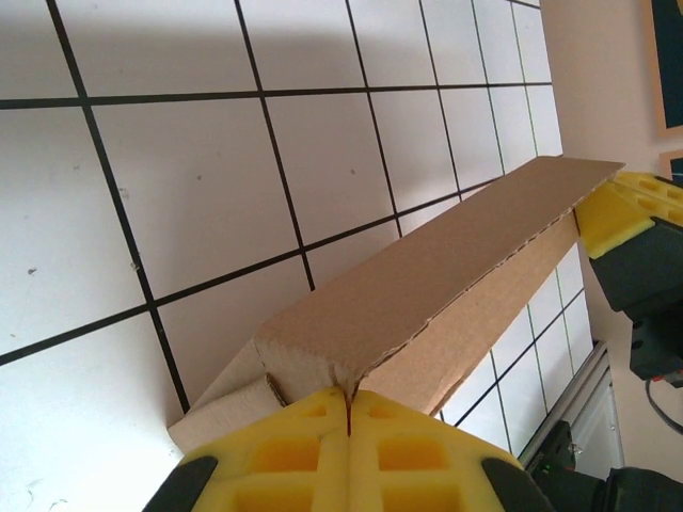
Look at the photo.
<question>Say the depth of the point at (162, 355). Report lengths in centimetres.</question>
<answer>roughly 21 centimetres</answer>
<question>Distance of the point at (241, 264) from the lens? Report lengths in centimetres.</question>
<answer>roughly 24 centimetres</answer>
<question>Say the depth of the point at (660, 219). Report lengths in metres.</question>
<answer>roughly 0.19 metres</answer>
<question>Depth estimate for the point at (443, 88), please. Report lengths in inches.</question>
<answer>roughly 16 inches</answer>
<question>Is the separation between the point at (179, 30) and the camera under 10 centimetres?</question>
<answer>no</answer>
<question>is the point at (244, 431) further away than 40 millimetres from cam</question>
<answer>yes</answer>
